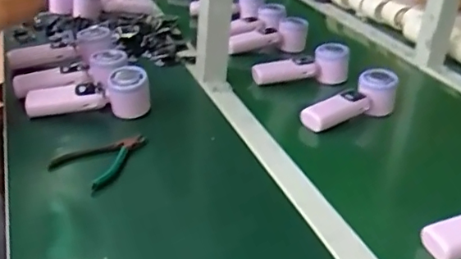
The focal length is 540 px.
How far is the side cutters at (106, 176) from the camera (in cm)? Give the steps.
Edge pixels: (47, 167), (145, 143)
True size ≈ 12.6 cm
Size in the image = sqrt((145 - 47)^2 + (167 - 143)^2) = 101 px
Distance from the camera = focal length * true size / size in the image = 540 * 12.6 / 101 = 67.4 cm
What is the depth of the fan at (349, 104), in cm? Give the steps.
Edge pixels: (300, 112), (397, 87)
True size ≈ 15.2 cm
Size in the image = sqrt((397 - 300)^2 + (112 - 87)^2) = 100 px
Distance from the camera = focal length * true size / size in the image = 540 * 15.2 / 100 = 82.1 cm
